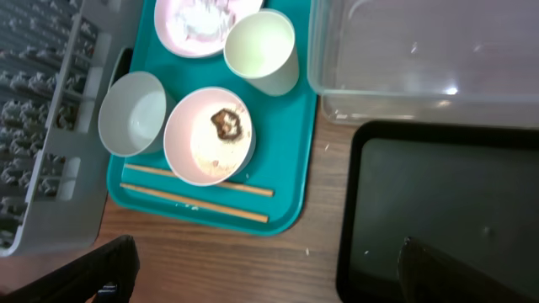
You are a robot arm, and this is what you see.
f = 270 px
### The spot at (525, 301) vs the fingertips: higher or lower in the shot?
Lower.

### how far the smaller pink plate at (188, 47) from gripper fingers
38.9 cm.

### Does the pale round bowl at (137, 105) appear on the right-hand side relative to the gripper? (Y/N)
N.

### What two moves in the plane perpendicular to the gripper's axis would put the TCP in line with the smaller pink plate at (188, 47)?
12.2 cm left, 4.2 cm up.

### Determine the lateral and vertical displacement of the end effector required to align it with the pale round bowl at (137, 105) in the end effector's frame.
20.5 cm left, 4.2 cm down.

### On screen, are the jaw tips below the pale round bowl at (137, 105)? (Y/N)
Y.

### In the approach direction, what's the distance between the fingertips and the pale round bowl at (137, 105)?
34.3 cm.

